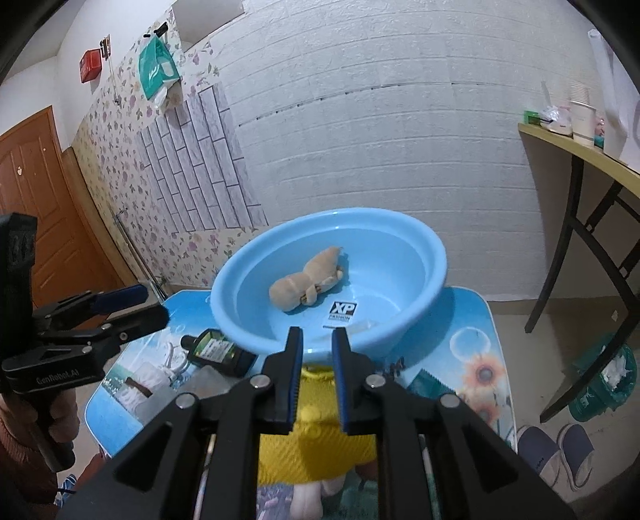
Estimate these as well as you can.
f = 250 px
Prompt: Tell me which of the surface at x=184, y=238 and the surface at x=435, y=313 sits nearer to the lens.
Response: The surface at x=435, y=313 is closer to the camera.

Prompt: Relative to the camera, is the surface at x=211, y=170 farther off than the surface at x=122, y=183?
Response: no

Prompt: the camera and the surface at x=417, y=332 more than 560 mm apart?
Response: no

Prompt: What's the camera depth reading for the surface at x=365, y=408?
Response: Depth: 69 mm.

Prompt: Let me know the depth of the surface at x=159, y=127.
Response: Approximately 775 mm.

